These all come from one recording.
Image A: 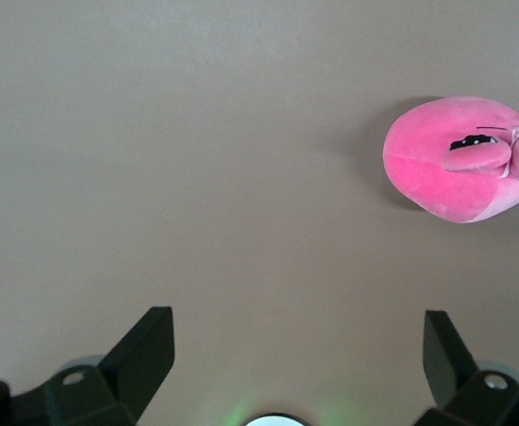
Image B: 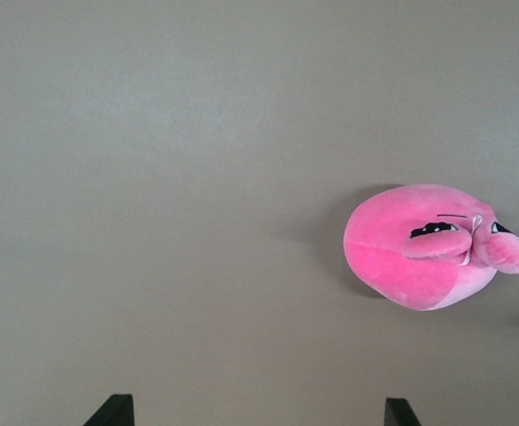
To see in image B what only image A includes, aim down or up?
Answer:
Down.
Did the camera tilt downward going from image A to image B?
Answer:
No.
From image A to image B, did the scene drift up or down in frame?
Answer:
Down.
